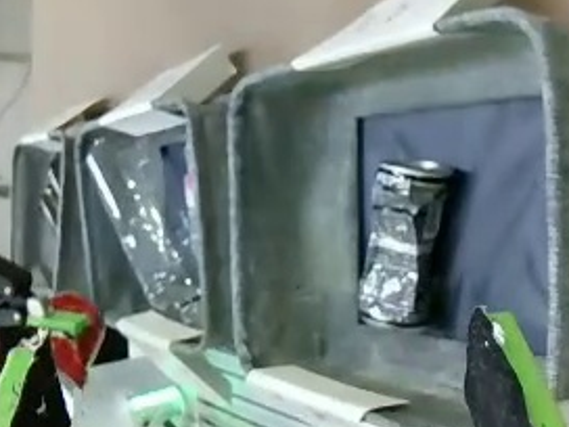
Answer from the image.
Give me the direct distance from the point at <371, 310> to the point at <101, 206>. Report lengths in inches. 18.4 inches
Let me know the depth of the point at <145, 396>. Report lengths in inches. 41.2 inches
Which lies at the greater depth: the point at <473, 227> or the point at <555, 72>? the point at <473, 227>
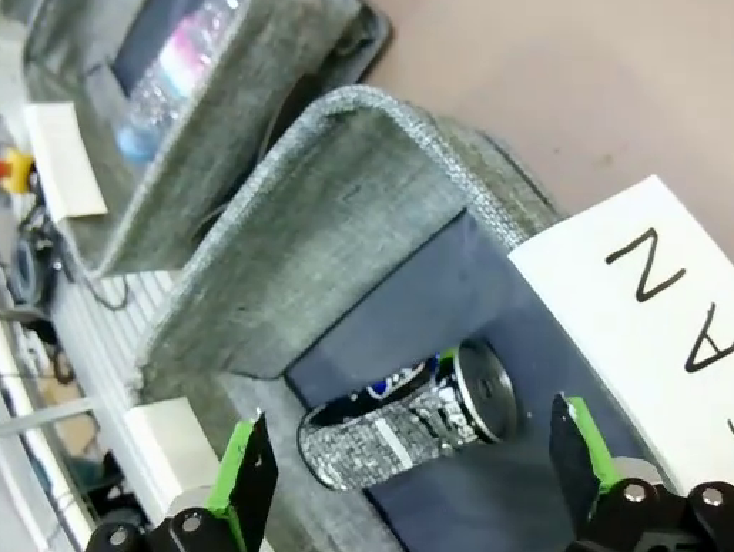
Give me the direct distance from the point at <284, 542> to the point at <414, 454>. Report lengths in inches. 3.6 inches
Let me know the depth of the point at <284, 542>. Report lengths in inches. 9.8 inches
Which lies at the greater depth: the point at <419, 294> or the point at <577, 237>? the point at <419, 294>
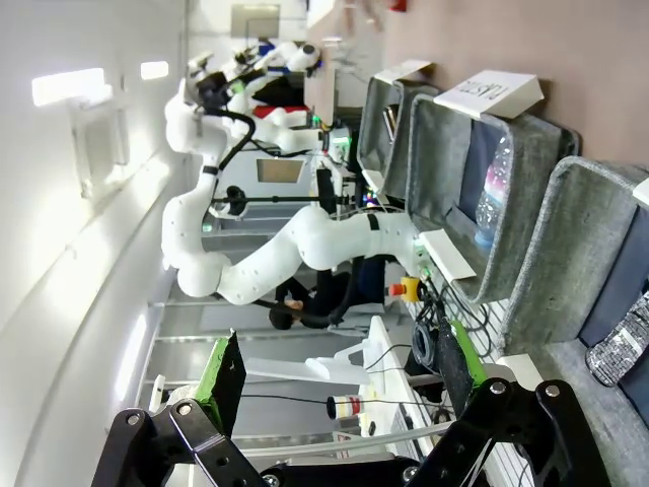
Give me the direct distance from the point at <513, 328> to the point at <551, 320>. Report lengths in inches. 1.8 inches
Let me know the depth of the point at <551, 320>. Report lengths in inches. 12.1 inches
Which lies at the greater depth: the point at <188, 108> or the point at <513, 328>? the point at <188, 108>
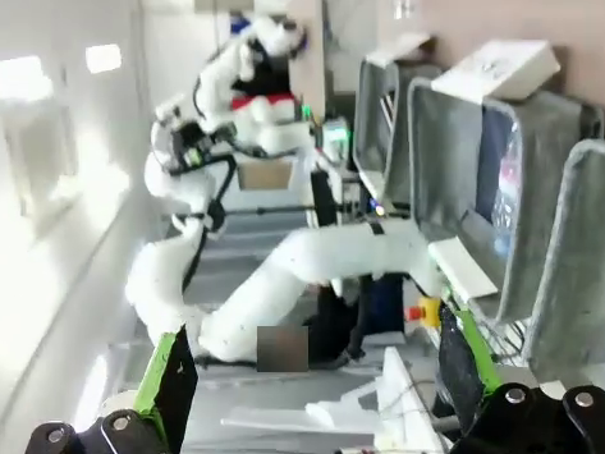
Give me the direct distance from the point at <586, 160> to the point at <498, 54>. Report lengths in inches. 8.4 inches
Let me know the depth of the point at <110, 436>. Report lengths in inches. 3.4 inches
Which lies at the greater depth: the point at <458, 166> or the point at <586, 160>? the point at <458, 166>
